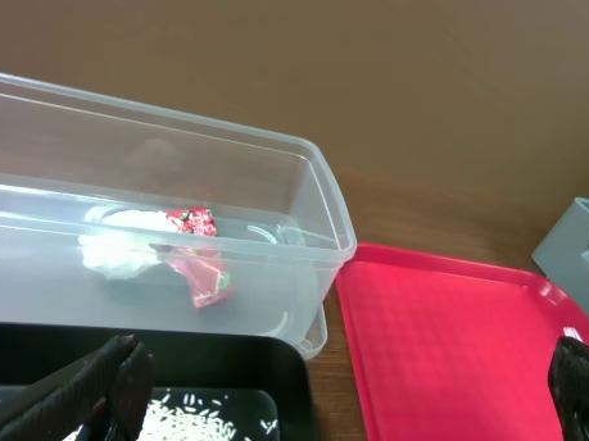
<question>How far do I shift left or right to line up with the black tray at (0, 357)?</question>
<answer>7.4 in left to line up with the black tray at (0, 357).</answer>
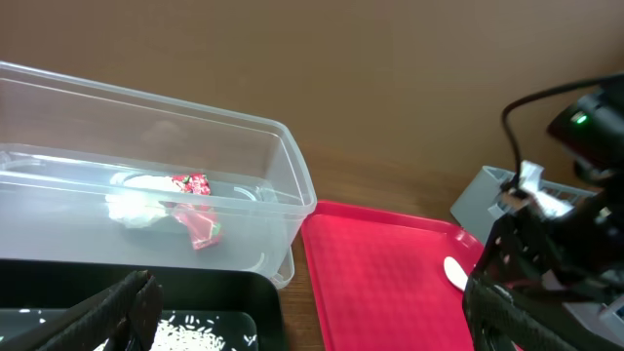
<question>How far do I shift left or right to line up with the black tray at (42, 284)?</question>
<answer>7.4 in left to line up with the black tray at (42, 284).</answer>
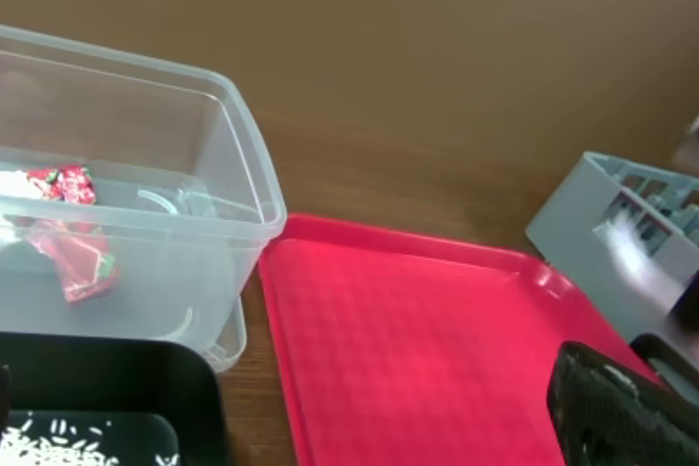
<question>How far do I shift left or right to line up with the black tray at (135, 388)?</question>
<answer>2.7 in left to line up with the black tray at (135, 388).</answer>
